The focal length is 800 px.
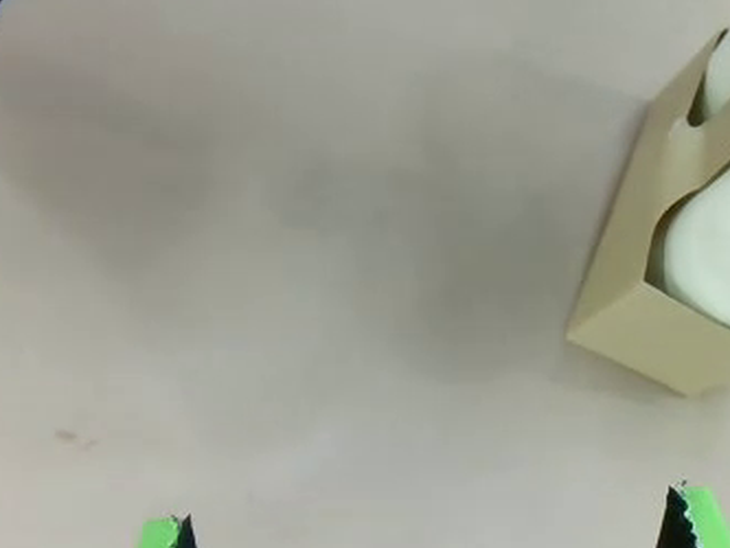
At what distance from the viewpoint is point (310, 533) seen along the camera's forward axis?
36.0 centimetres

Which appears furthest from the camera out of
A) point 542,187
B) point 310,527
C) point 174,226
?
point 542,187

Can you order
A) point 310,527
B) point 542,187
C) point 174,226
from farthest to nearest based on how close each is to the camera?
point 542,187
point 174,226
point 310,527

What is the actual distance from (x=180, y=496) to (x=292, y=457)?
0.186 ft

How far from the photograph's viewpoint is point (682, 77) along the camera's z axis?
42.3 centimetres

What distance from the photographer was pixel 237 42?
448mm

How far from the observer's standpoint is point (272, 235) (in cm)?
41.0

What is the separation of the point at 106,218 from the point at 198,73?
0.331 feet

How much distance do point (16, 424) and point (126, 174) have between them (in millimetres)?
142

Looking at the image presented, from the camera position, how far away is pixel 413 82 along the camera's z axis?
45.6 centimetres

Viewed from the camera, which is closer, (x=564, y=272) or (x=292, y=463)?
(x=292, y=463)

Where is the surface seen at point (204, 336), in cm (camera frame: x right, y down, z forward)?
(-7.9, 3.0, 38.6)

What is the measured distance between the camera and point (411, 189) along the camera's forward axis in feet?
1.42

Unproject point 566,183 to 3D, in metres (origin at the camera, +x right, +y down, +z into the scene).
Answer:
(0.116, -0.053, 0.449)

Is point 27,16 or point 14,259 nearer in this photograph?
point 14,259

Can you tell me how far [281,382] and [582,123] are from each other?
0.24m

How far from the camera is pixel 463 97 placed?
0.46m

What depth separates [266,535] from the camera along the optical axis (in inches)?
14.06

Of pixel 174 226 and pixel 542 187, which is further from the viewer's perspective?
pixel 542 187

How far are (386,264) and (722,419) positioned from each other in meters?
0.21

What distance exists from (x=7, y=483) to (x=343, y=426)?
0.546 feet

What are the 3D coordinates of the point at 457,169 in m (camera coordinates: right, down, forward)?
(0.051, -0.058, 0.441)

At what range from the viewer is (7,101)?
41.3cm
